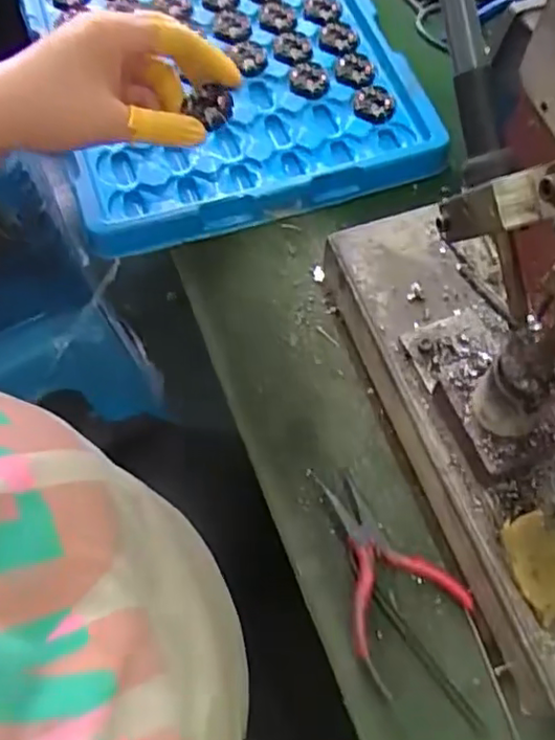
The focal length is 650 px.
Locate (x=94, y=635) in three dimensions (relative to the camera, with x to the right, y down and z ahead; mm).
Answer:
(-80, 118, 291)

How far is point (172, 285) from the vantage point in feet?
4.52

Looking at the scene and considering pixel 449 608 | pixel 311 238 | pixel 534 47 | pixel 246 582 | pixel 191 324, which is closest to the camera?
pixel 534 47

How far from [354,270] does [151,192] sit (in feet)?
0.58

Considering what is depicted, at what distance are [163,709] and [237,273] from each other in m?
0.28

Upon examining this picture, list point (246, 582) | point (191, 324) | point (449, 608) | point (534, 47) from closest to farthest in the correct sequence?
point (534, 47) < point (449, 608) < point (246, 582) < point (191, 324)

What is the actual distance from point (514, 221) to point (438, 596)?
0.708 ft

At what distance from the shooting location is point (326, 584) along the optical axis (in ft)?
1.22

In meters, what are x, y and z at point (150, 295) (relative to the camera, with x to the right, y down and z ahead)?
(-0.257, -0.150, 1.359)

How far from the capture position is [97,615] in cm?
29.7

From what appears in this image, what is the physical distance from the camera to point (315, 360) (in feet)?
1.43

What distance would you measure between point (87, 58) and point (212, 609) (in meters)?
0.34

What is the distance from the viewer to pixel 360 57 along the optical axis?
0.54m

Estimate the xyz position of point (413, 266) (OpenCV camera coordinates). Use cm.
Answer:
(8.5, -6.4, 40.7)

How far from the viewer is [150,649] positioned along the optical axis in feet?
1.02

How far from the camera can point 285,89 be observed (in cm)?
53.1

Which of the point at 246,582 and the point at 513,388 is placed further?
the point at 246,582

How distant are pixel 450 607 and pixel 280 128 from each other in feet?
1.21

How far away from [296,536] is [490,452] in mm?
131

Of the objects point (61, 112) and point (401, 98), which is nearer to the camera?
point (61, 112)

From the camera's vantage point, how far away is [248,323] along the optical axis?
1.468 feet

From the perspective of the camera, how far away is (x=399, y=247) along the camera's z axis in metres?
0.41

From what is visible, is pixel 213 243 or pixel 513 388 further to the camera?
pixel 213 243
